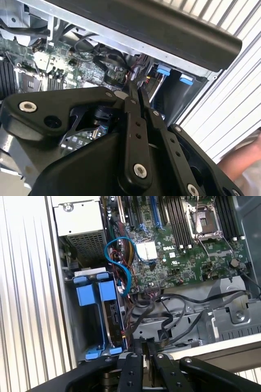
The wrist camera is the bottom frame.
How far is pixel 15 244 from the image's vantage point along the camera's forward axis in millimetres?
375

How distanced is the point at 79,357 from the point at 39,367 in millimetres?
201

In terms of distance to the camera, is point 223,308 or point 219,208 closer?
point 223,308

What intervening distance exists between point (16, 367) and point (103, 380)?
35.8 centimetres

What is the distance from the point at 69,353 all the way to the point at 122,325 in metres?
0.08

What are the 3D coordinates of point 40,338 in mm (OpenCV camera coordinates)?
(-199, 95, 357)

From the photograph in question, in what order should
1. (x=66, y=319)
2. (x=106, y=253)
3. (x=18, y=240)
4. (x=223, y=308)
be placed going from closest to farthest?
(x=66, y=319) < (x=106, y=253) < (x=223, y=308) < (x=18, y=240)

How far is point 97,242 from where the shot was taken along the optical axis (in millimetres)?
259

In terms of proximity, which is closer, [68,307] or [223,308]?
[68,307]

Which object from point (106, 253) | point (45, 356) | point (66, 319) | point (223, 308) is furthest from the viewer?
point (45, 356)

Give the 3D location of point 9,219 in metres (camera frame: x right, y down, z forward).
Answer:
(-0.287, -0.182, 0.381)

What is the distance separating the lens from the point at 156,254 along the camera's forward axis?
1.223 ft

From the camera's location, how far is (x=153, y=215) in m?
0.39

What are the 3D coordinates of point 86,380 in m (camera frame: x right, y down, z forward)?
(-0.023, 0.045, 0.085)

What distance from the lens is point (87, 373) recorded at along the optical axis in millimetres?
86

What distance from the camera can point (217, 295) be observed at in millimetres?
301

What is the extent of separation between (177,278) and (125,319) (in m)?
0.17

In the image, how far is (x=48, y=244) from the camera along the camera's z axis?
1.257 ft

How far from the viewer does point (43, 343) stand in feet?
1.17

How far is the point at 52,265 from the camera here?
380mm

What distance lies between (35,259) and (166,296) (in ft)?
1.04

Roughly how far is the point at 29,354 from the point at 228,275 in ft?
1.62

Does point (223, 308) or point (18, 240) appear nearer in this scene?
point (223, 308)
